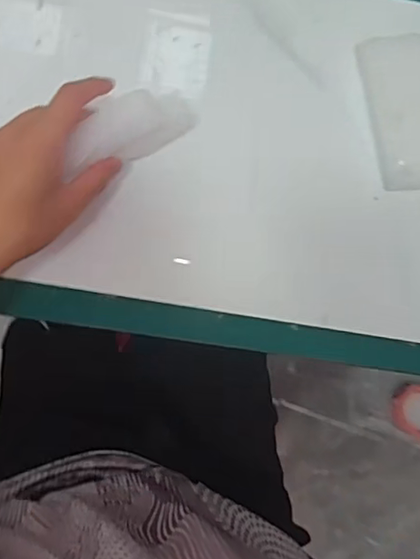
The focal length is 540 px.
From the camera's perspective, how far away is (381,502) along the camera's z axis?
1.25 m

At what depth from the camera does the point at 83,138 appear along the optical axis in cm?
35.2

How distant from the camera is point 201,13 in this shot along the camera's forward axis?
436 millimetres

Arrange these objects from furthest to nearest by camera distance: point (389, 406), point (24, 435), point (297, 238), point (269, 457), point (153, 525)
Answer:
point (389, 406)
point (269, 457)
point (24, 435)
point (297, 238)
point (153, 525)

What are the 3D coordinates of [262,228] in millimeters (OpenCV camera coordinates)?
(41, -42, 433)

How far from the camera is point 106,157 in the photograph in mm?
363

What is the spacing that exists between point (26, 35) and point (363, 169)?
0.29m

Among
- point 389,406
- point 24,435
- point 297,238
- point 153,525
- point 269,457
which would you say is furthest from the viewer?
point 389,406

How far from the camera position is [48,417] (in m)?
0.53

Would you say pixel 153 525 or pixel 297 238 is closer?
pixel 153 525

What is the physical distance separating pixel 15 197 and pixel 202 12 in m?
0.24

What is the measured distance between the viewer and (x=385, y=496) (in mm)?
1261

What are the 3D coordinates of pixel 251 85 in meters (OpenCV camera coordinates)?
(0.034, -0.162, 0.436)

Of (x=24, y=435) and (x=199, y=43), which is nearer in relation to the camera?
(x=199, y=43)

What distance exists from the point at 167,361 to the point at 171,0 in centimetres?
35.4

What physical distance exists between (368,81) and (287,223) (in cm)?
14.0

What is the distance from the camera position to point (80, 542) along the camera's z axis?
1.219 feet

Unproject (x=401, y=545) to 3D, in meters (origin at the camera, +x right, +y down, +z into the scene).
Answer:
(0.397, 0.551, 1.240)

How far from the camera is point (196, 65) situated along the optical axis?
42.8cm

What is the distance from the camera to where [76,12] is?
0.42m

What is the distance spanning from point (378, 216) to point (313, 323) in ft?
0.34

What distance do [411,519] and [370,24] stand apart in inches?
43.73
